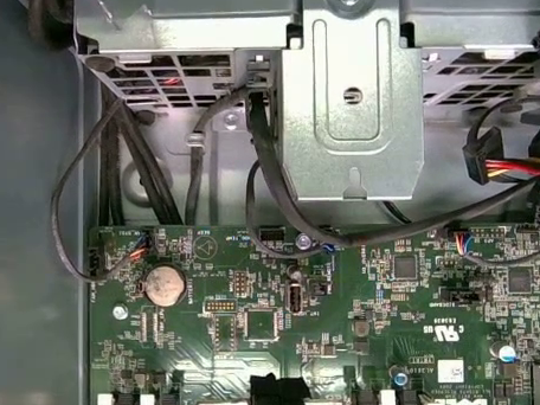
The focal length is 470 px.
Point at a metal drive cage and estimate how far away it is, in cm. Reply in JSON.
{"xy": [353, 69], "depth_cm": 16.0}
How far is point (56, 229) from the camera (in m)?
0.200
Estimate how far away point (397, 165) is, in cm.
15.9
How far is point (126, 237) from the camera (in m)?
0.242
